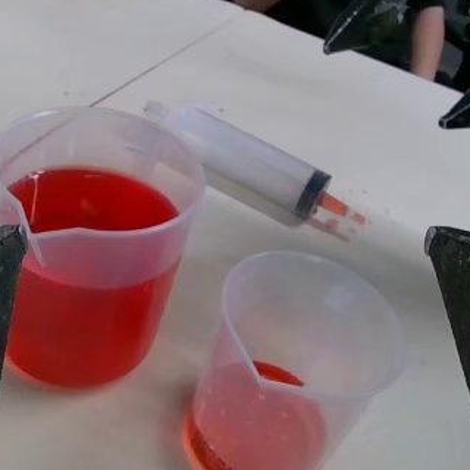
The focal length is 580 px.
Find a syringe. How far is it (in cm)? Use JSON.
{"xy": [254, 165], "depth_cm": 43.6}
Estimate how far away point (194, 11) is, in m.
0.73
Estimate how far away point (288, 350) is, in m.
0.28
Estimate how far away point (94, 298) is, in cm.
23.9
